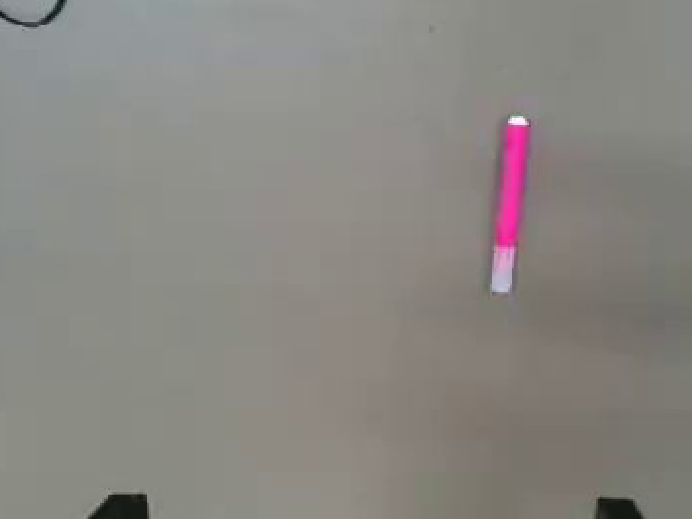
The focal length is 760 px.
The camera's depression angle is 74°.
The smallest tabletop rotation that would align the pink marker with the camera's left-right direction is 87°.
